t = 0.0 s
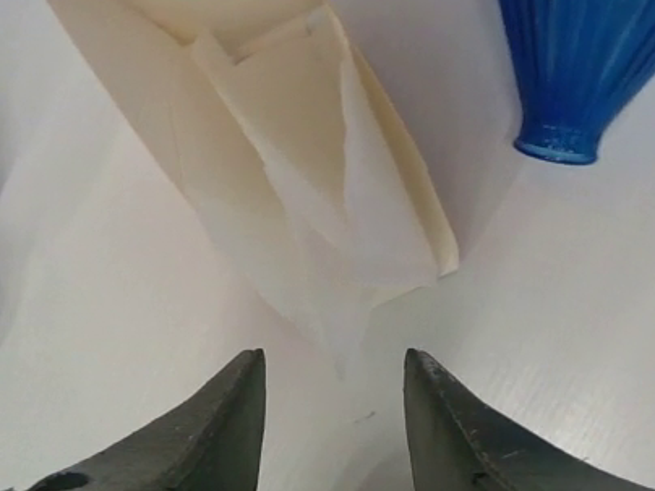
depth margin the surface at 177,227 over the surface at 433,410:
181mm
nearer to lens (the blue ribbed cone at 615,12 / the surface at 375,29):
The blue ribbed cone at 615,12
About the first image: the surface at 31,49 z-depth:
302mm
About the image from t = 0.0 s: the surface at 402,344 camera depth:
264mm
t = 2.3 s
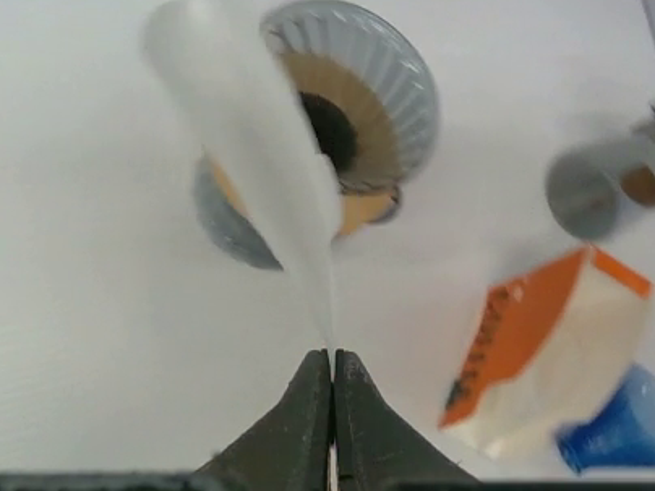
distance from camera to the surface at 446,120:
555mm
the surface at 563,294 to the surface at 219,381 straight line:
235mm
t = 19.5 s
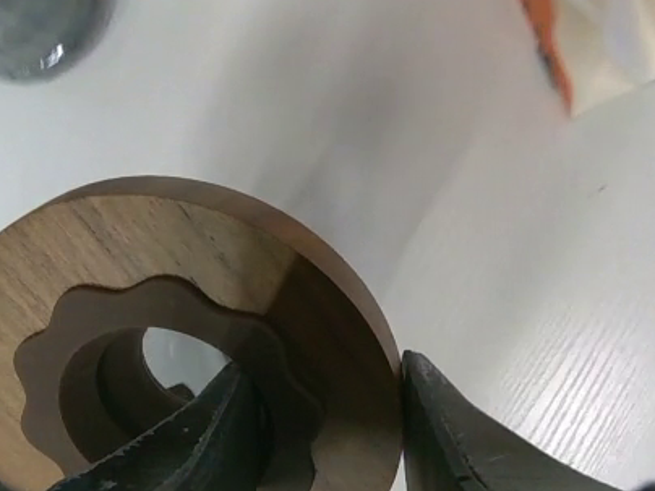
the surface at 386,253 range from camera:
360mm
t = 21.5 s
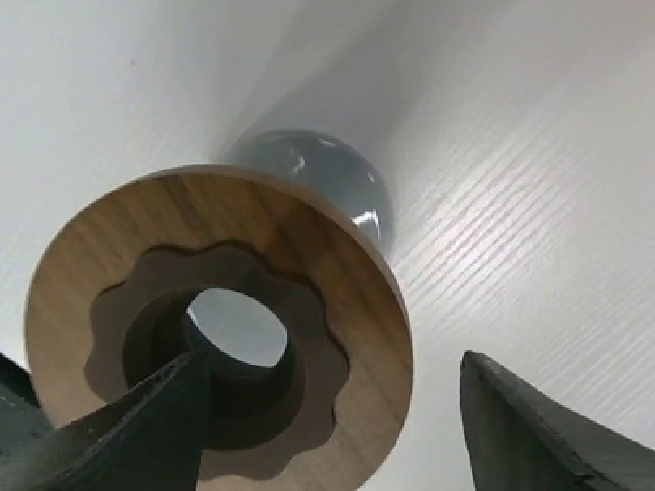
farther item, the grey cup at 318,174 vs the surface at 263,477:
The grey cup at 318,174
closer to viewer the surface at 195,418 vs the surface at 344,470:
The surface at 195,418
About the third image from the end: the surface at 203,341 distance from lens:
430mm
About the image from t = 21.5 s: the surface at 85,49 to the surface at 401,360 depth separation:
127mm
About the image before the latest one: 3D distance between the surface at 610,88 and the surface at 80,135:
309mm
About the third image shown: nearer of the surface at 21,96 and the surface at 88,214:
The surface at 88,214
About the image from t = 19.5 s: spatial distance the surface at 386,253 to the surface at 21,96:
256mm
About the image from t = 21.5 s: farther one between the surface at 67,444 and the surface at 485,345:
The surface at 485,345
